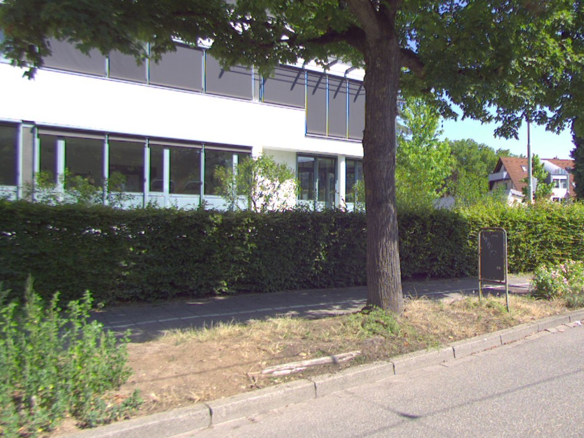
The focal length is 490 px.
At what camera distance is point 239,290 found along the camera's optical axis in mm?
9159

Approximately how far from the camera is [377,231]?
1063cm

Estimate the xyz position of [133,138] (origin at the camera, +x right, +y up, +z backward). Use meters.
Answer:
(-4.88, 2.44, -16.09)

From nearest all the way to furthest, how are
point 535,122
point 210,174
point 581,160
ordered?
point 535,122 → point 210,174 → point 581,160

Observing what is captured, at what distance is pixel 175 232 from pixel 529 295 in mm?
6528

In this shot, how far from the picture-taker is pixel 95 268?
816 centimetres

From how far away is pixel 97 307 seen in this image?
8254mm

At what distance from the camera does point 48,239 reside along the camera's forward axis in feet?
25.7

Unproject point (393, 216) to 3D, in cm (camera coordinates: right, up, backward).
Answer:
(231, 6, -1086)

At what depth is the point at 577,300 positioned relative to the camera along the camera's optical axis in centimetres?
780

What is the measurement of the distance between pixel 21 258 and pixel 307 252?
4.72m

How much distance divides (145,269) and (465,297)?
568 cm

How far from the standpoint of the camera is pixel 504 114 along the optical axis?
34.3ft

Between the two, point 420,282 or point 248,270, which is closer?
point 248,270

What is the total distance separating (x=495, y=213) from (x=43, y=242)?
32.9 feet

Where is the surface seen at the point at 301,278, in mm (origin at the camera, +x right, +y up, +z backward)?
(207, -1130, -9814)

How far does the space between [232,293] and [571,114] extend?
25.9ft

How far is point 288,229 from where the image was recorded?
953 centimetres

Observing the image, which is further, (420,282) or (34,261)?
(420,282)

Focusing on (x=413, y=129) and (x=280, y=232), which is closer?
(x=280, y=232)

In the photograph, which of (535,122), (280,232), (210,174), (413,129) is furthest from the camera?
(413,129)

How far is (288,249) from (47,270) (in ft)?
13.0

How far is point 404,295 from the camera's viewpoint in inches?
365
